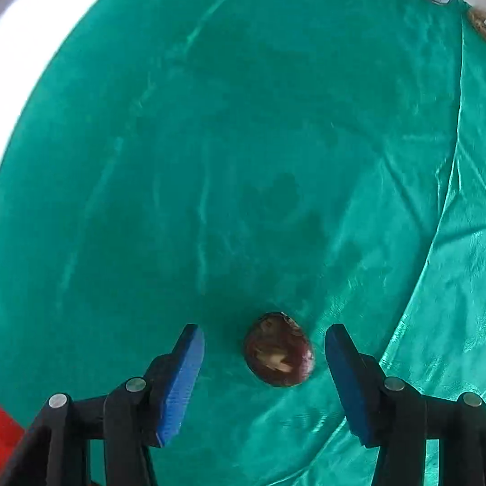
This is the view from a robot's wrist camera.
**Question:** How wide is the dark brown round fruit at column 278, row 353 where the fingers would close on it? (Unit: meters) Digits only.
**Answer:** 0.042

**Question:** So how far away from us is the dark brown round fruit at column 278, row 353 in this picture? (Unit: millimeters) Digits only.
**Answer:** 168

